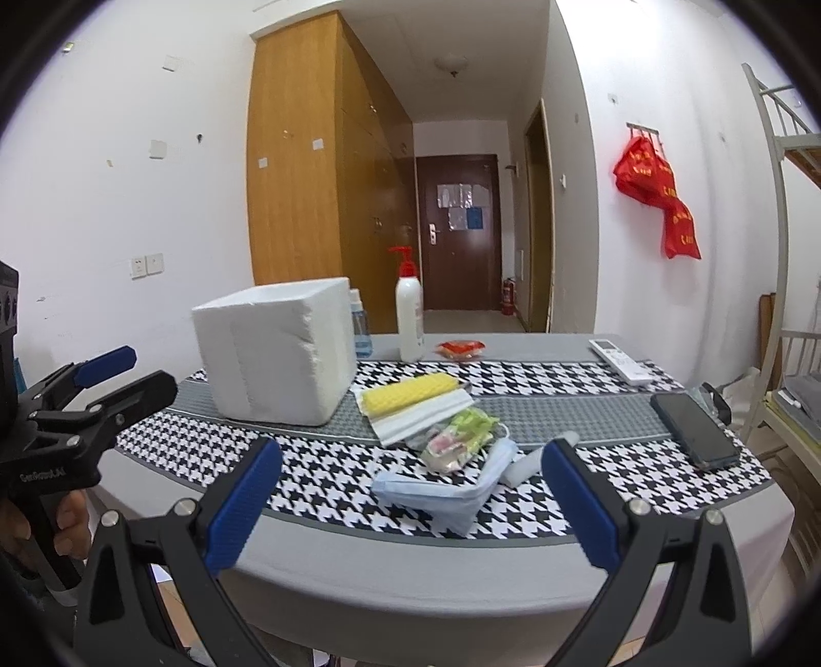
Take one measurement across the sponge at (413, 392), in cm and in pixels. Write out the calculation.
Physical span ≈ 12.3 cm
Edge pixels: (362, 406), (458, 381)
Span in the image = √((458 - 362)² + (406 - 381)²) = 99 px
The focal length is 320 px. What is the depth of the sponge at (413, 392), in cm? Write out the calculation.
Depth = focal length × physical span / span in the image = 320 × 12.3 / 99 = 39.8 cm
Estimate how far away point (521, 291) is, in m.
3.297
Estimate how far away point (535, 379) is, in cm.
46.3
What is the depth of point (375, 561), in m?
0.195
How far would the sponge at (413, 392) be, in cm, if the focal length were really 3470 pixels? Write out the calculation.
Depth = focal length × physical span / span in the image = 3470 × 12.3 / 99 = 431.1 cm
